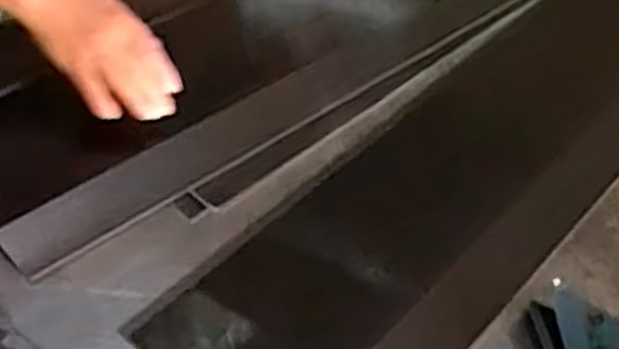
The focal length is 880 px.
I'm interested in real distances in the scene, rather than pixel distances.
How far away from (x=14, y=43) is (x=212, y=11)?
21.2 cm

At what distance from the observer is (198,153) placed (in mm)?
807

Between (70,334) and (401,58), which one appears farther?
(401,58)

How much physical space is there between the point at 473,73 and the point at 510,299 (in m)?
0.29

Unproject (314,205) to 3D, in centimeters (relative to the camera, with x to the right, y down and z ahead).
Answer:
(0.4, 2.9, 82.3)

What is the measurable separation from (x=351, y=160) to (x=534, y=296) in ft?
0.69

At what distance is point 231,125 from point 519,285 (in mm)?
299

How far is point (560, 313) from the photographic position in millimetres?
758

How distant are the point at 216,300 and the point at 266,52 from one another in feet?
1.09

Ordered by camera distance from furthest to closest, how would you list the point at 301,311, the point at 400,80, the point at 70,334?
1. the point at 400,80
2. the point at 301,311
3. the point at 70,334

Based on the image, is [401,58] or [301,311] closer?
[301,311]

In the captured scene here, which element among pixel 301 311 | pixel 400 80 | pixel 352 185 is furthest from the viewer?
pixel 400 80

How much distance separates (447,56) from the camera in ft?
3.27

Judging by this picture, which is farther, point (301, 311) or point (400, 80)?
point (400, 80)

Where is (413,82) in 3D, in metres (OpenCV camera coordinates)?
(0.109, -0.098, 0.963)

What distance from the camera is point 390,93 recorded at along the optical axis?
0.94 meters

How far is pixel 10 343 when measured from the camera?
25.63 inches

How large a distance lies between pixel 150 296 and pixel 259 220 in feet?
0.43

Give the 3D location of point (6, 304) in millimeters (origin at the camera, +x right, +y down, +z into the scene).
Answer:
(-239, 103, 677)

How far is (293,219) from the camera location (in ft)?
2.64

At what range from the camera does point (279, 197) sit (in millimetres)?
816

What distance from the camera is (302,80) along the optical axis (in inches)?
35.35

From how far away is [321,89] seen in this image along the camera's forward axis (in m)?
0.90
